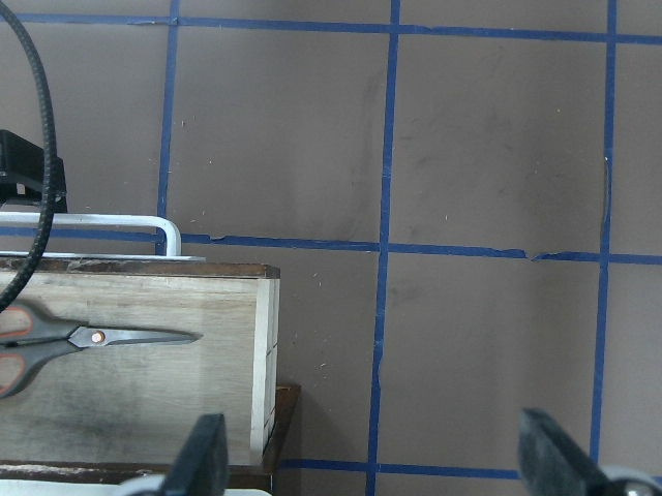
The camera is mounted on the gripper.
How far is the spot at pixel x=18, y=112 away from the spot at pixel x=317, y=462, in meters? Return JSON.
Answer: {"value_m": 0.507}
How far does the camera sit from the spot at pixel x=18, y=112, in meters? Return JSON.
Answer: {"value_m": 0.529}
Tell me the distance from the viewpoint to the spot at pixel x=92, y=200. Use meters. Return JSON.
Answer: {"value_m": 0.527}
Can you see whether the spot at pixel x=317, y=462 or the spot at pixel x=51, y=120 is farther from the camera? Return JSON.
Answer: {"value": "spot at pixel x=317, y=462"}
Please give distance of the spot at pixel x=51, y=120 from the spot at pixel x=319, y=312. Use meters. Return JSON.
Answer: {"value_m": 0.304}
depth from camera for the spot at pixel x=319, y=312
Use meters. Return JSON.
Answer: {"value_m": 0.521}
How far back from the lens is the spot at pixel x=518, y=238, in meters? Return JSON.
Answer: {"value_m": 0.517}
